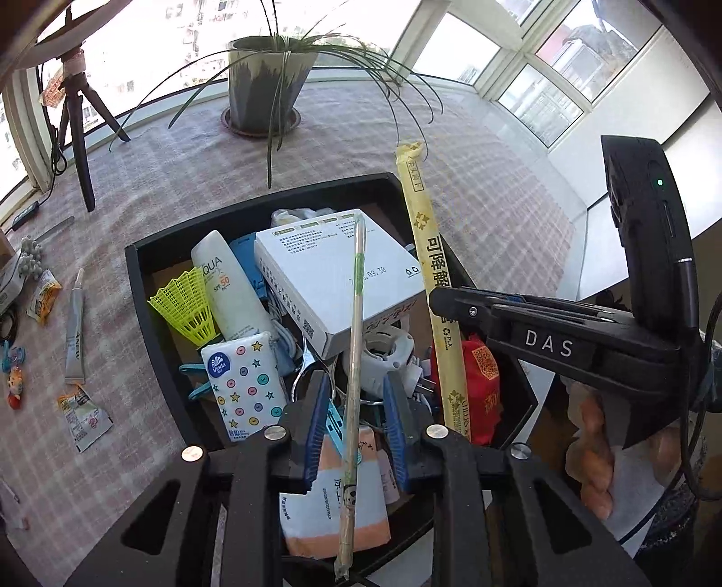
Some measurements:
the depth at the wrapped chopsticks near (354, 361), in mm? around 121 millimeters
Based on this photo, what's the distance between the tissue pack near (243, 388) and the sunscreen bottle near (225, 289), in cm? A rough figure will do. around 8 centimeters
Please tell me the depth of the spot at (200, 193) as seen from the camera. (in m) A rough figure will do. around 0.28 meters
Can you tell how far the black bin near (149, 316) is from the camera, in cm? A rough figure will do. around 17 centimeters
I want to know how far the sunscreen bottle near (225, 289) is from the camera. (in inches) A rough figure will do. around 8 inches
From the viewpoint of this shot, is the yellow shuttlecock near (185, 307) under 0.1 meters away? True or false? false
